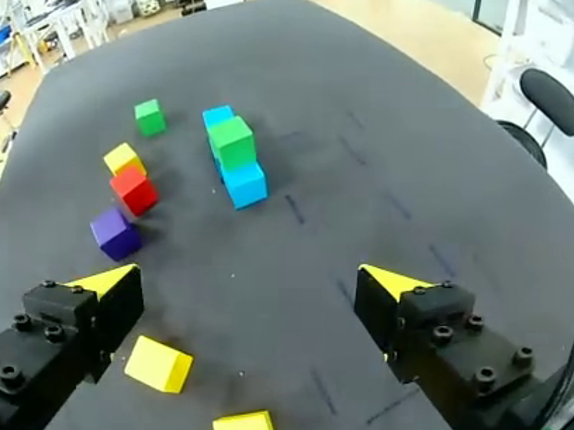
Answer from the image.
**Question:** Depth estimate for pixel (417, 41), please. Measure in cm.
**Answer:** Roughly 198.6 cm.

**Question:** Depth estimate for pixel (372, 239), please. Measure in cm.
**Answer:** Roughly 23.7 cm.

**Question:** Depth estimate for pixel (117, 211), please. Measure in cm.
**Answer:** Roughly 22.3 cm.

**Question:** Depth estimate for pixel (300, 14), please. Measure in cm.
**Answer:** Roughly 51.8 cm.

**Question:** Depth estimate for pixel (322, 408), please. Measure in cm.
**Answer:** Roughly 16.7 cm.

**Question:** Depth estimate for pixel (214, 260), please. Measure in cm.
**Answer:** Roughly 23.2 cm.

